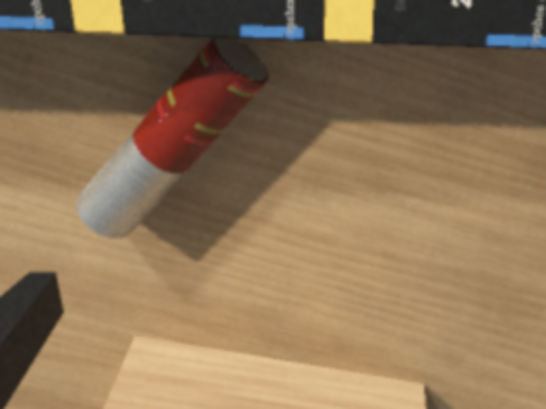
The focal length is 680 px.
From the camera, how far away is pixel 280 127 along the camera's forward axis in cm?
19.8

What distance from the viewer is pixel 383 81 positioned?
186 mm

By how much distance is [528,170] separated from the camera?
0.642 feet

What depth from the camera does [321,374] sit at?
0.244 m

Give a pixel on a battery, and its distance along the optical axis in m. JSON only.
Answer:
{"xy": [172, 137], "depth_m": 0.184}

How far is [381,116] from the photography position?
0.631ft

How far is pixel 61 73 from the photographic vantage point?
19.8cm
